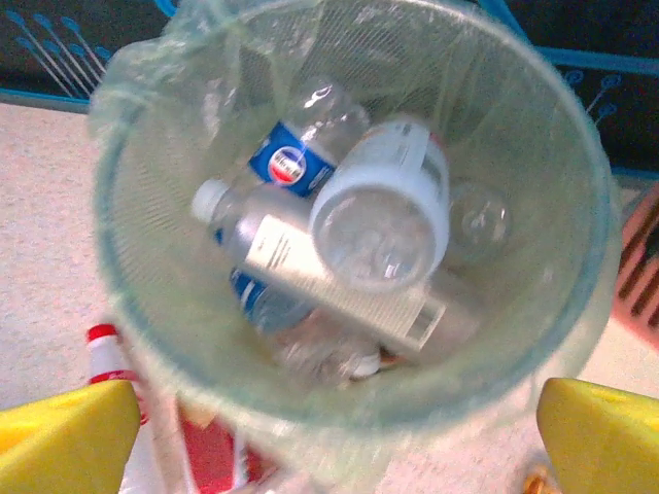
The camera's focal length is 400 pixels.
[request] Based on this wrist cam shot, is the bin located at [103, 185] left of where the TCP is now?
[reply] yes
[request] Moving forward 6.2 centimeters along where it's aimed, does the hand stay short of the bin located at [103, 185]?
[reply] yes
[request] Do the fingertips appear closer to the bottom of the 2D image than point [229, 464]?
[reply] no
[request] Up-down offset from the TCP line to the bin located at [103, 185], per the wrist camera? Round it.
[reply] 1 centimeter up
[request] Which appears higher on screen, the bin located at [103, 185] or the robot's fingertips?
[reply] the bin located at [103, 185]
